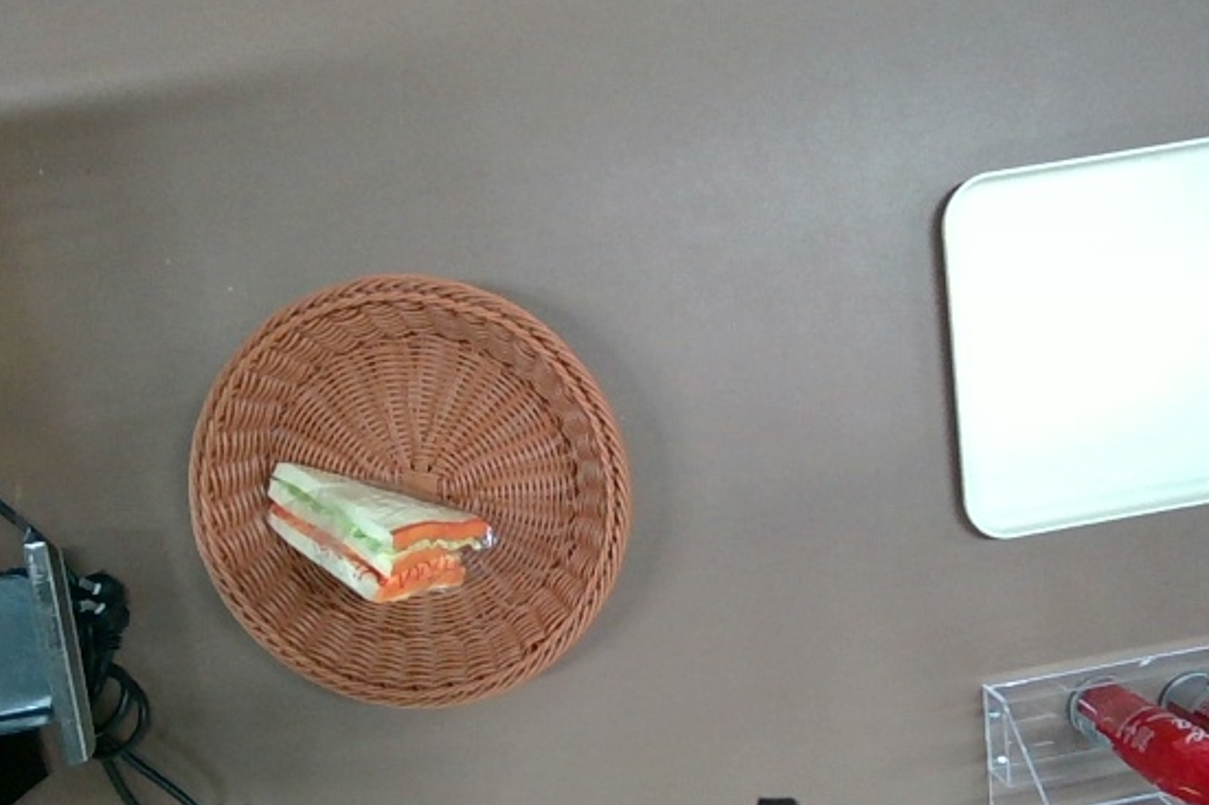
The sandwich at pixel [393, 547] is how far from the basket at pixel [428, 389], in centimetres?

The distance is about 13.8 centimetres.

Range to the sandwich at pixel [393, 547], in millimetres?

Estimated at 519 millimetres.

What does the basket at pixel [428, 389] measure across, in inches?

About 11.5 inches across.

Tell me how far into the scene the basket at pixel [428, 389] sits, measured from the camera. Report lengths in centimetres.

Maybe 60.2 centimetres.

